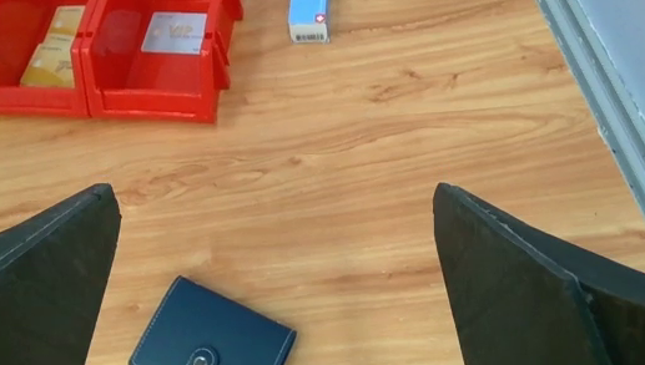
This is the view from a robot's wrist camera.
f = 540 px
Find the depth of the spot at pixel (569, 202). 44.9 cm
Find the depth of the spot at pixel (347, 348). 41.1 cm
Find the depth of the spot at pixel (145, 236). 45.5 cm
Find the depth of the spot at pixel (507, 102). 49.1 cm
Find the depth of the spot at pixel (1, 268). 8.6 cm
